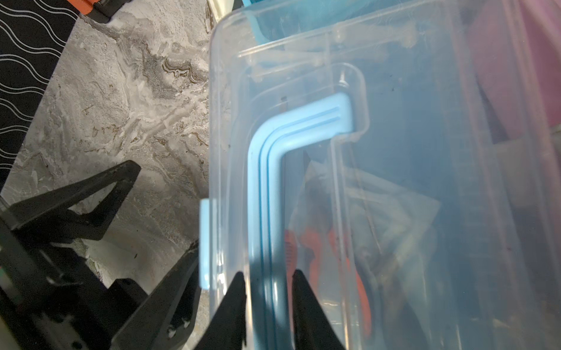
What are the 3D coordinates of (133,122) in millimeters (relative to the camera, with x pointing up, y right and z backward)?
(74, -221, -288)

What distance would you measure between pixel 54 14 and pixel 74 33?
0.11 meters

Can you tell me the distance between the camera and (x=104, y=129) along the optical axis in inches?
11.78

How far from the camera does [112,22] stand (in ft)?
1.09

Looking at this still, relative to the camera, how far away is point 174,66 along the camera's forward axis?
28.6cm

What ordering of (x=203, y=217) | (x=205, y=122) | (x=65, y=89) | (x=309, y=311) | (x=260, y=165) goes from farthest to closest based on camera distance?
(x=65, y=89) → (x=205, y=122) → (x=203, y=217) → (x=260, y=165) → (x=309, y=311)

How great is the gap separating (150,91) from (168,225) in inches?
7.48

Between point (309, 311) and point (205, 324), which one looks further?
point (205, 324)

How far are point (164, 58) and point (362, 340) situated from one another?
403 mm

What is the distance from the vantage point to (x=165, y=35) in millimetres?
298

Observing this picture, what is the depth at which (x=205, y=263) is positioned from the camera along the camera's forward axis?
0.12 metres

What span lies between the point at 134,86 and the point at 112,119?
0.195 ft

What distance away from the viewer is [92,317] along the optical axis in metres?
0.12

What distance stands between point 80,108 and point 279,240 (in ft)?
1.40

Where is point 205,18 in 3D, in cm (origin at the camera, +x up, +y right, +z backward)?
(21.6, -11.1, -28.6)

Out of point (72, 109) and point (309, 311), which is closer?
point (309, 311)

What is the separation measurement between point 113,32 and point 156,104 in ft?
0.58

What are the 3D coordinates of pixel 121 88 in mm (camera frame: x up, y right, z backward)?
(129, -253, -303)

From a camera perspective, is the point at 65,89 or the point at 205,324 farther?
the point at 65,89

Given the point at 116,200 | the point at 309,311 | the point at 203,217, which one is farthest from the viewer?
the point at 116,200

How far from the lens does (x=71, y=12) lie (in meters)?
0.39

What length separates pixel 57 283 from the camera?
0.12 metres

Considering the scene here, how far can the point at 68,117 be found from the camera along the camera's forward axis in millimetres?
322
